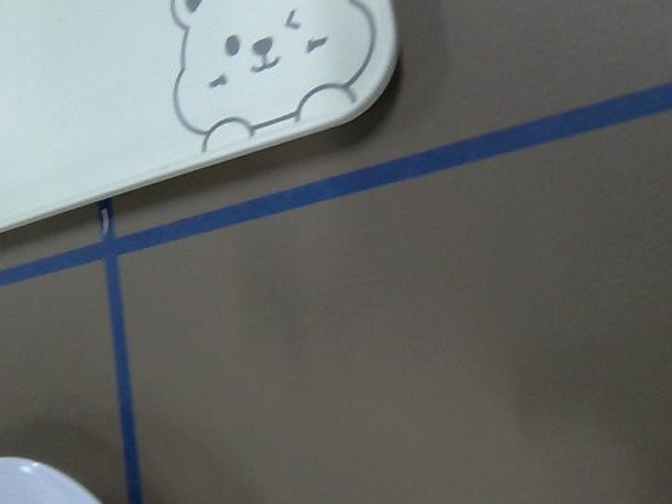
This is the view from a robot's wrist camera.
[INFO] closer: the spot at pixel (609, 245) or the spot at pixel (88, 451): the spot at pixel (609, 245)
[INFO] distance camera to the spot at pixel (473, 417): 254mm
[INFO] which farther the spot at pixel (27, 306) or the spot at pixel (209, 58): the spot at pixel (27, 306)
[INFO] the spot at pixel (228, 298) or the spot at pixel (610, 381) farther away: the spot at pixel (228, 298)
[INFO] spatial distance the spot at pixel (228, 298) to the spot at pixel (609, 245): 178mm
